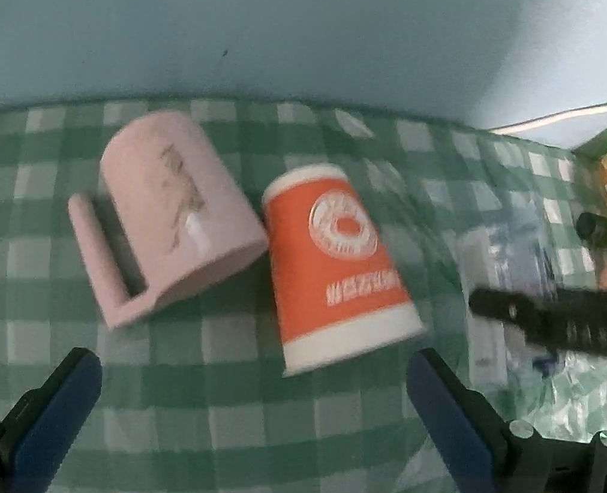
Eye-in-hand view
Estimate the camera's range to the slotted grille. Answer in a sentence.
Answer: The camera can't see the slotted grille from here.
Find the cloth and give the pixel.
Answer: (194,468)
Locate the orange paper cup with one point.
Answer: (338,258)
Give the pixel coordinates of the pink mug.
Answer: (170,222)
